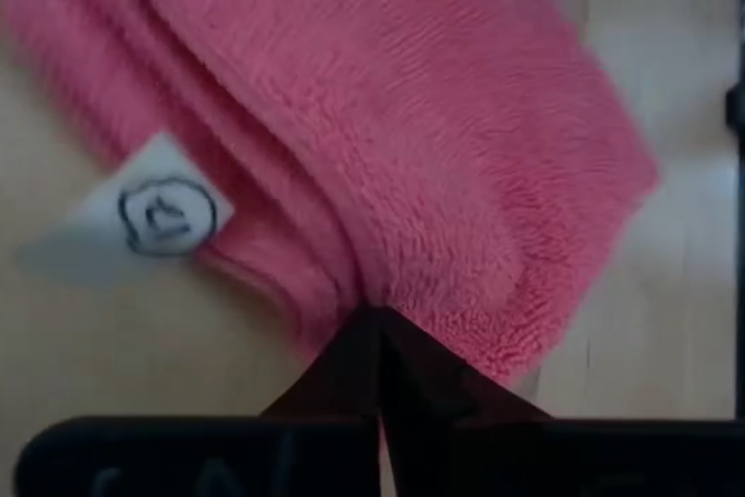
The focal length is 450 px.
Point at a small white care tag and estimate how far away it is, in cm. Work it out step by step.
Position in the image: (156, 211)
Edge pixels: (69, 281), (200, 171)
Apparent size = sqrt((200 - 69)**2 + (281 - 171)**2) = 171 px
Physical size ~ 3.5 cm
Depth = focal length * physical size / apparent size = 450 * 3.5 / 171 = 9.2 cm
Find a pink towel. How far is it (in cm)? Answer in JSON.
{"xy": [407, 131], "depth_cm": 13.0}
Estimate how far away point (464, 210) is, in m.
0.134
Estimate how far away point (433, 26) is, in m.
0.140
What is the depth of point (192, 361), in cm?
9.7
